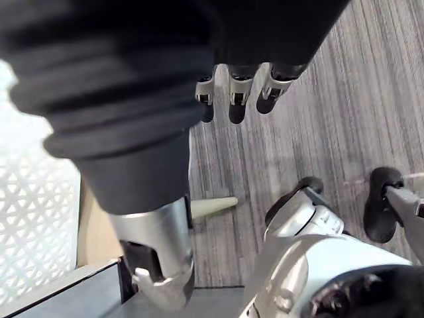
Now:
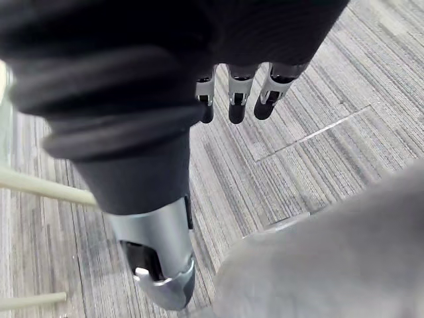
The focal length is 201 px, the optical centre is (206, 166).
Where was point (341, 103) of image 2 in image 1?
out of view
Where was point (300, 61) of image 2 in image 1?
on the gripper
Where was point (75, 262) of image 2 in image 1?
hidden
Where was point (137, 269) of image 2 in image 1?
on the gripper
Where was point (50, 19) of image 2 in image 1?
on the gripper
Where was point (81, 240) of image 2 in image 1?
hidden
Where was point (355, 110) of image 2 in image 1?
out of view
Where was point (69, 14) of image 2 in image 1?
on the gripper
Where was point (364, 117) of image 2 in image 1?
out of view
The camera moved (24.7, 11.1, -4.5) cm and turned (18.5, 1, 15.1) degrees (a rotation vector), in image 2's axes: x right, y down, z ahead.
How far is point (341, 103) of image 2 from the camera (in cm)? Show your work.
Same point in image 1: out of view, so can't triangulate
Depth ≈ 53.8 cm
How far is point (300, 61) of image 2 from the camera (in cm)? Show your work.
Same point in image 1: it moves with the camera, so can't triangulate
Depth ≈ 9.0 cm
